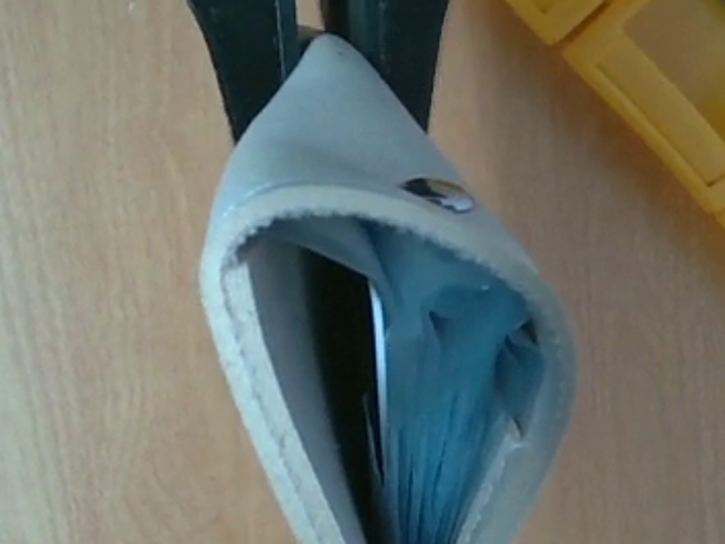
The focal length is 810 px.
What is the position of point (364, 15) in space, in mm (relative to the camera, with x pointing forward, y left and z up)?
(96, 0, 29)

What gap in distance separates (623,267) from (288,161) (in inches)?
15.65

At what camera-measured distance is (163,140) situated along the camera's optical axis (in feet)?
1.24

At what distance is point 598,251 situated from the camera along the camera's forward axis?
43.5 cm

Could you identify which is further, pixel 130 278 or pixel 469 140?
pixel 469 140

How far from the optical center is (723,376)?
45.6 centimetres

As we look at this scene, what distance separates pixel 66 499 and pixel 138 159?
0.16 m

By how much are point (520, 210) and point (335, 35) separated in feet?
1.09

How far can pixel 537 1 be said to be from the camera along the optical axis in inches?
15.36

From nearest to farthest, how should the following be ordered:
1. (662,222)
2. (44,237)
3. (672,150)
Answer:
(44,237) < (672,150) < (662,222)

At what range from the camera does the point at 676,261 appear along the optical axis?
0.45 m

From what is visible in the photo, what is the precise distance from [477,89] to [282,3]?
34.0 cm

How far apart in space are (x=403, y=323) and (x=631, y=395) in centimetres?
39.4

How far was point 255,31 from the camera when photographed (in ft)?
0.30

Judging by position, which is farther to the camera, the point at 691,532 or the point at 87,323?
the point at 691,532

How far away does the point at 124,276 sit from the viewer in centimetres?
37.3

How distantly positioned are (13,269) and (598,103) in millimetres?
303

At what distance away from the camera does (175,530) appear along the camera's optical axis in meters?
0.38

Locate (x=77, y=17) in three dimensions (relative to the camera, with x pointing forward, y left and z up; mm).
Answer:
(370, 125, 111)

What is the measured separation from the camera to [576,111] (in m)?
0.43

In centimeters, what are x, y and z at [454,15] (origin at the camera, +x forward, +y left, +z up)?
(41.6, -4.7, 12.8)

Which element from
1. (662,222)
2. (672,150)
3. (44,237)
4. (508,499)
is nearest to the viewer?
(508,499)

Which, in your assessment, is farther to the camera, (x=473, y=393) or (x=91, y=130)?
(x=91, y=130)
